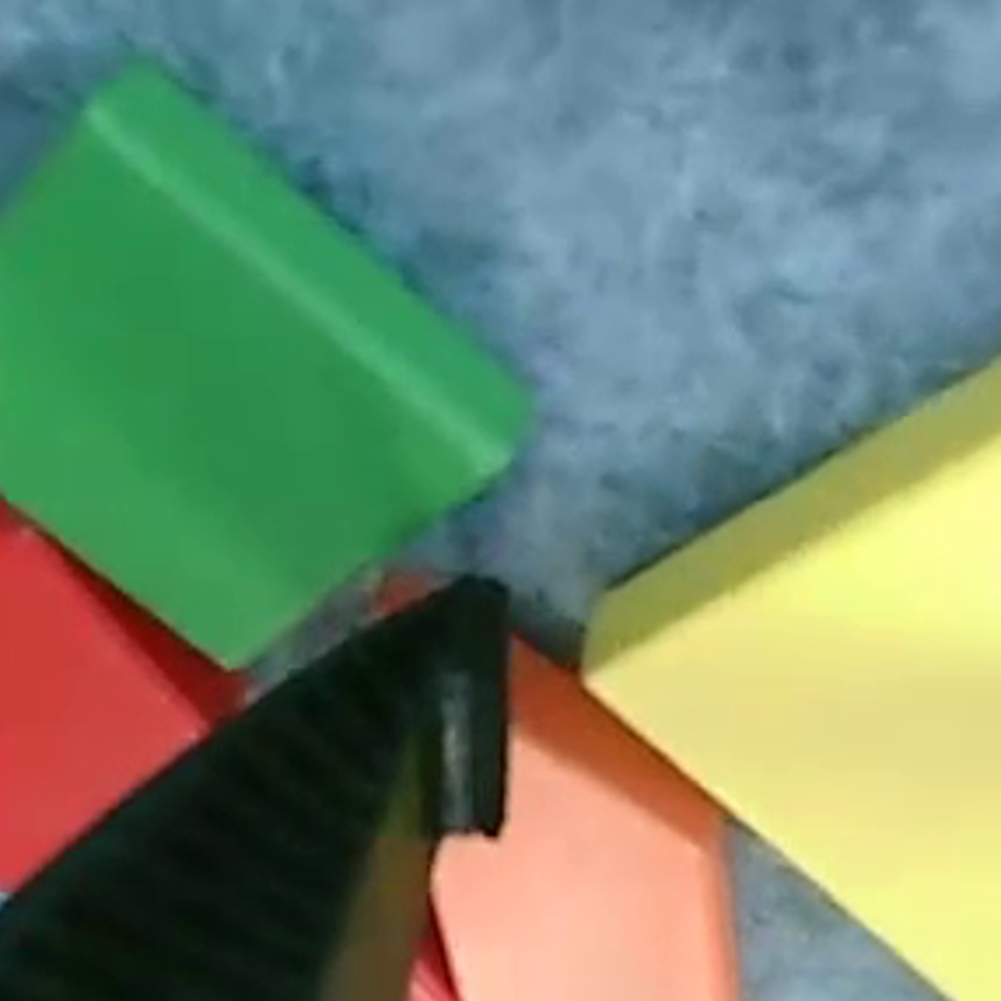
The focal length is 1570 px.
Question: To centre the green square @ (166, 358) in the photo, should the green square @ (166, 358) be slid right or left, as seen from the camera?
Answer: right

Question: Which side of the photo is the green square @ (166, 358) on, right or left?
Answer: left

